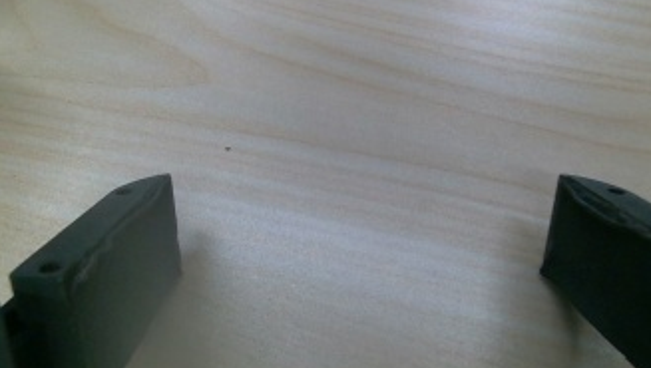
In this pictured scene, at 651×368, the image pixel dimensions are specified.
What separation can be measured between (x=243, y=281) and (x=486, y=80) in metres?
0.089

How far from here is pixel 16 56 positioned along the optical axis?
0.130 meters

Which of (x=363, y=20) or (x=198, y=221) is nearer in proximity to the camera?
(x=198, y=221)

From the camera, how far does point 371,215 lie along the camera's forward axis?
10.9cm

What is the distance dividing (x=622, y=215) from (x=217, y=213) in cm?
8.4

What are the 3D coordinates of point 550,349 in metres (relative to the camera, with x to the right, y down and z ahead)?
(0.049, 0.036, 0.095)

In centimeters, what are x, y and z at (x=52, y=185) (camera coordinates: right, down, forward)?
(-7.1, 0.1, 11.2)

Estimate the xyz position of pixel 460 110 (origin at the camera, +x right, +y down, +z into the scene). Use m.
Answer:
(0.039, -0.021, 0.123)

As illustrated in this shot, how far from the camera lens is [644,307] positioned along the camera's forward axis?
66 millimetres

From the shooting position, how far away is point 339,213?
10.9 cm

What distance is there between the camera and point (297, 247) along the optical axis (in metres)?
0.105

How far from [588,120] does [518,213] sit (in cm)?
3.8

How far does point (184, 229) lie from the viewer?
0.351 ft

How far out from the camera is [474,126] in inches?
4.74

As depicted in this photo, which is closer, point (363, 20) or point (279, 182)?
point (279, 182)

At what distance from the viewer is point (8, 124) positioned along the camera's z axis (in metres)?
0.119

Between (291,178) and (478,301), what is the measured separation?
54 mm

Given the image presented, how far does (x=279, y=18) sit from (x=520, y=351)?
0.115 metres

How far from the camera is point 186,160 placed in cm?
11.5

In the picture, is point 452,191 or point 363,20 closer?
point 452,191
